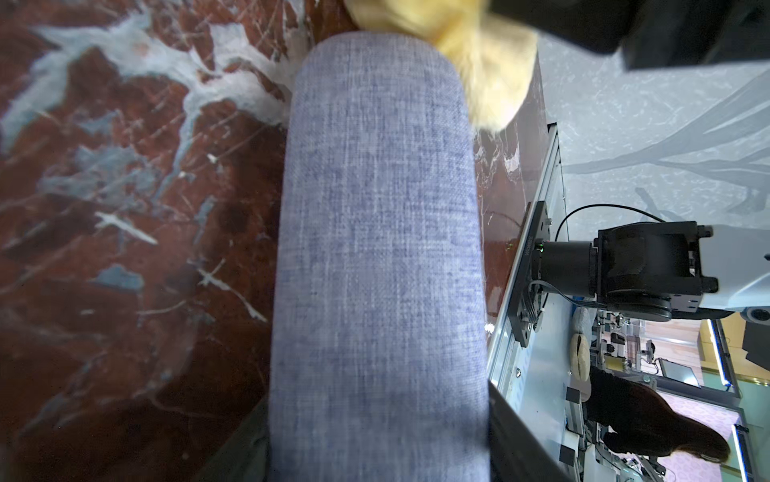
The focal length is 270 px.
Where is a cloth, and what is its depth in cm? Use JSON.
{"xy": [378, 410], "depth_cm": 6.6}
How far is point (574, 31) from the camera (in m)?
0.096
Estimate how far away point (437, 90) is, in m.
0.086
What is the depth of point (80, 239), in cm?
6.1
